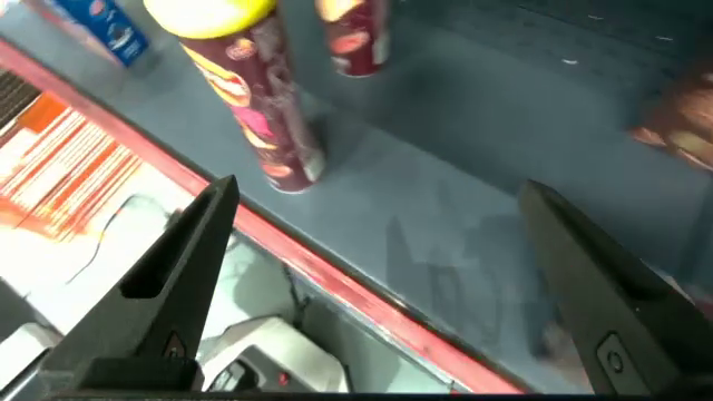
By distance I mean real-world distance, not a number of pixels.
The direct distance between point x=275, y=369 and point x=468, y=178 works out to 90 centimeters.
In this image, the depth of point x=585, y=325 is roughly 9 centimeters.
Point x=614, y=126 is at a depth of 35 centimeters.
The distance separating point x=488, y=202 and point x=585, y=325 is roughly 26 centimeters.
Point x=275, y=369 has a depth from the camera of 102 centimeters.
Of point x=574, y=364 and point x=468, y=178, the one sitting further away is point x=468, y=178.
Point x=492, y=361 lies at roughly 29 centimeters from the camera.
